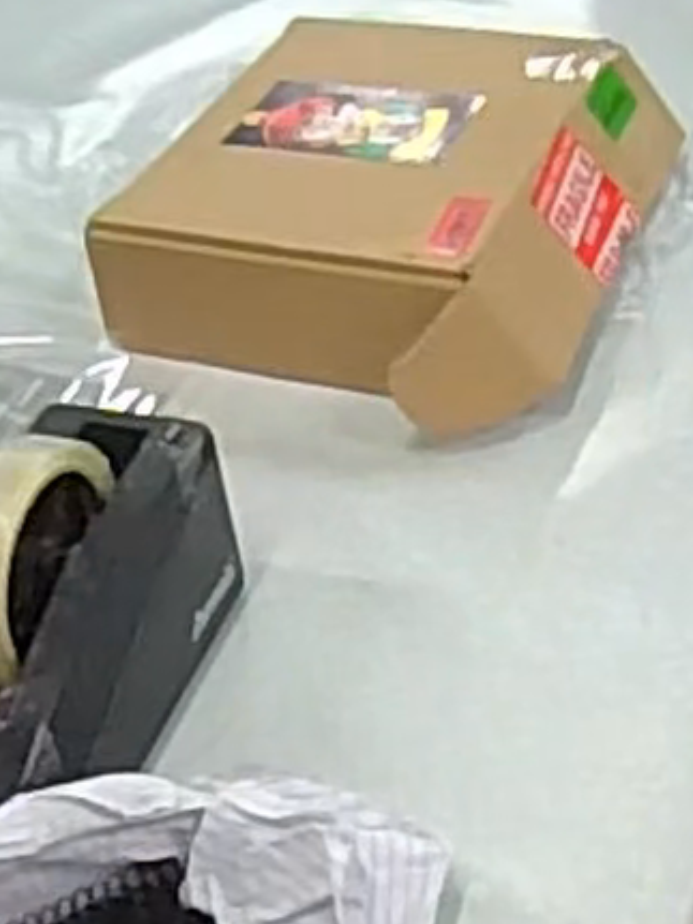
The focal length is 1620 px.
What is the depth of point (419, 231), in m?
0.84
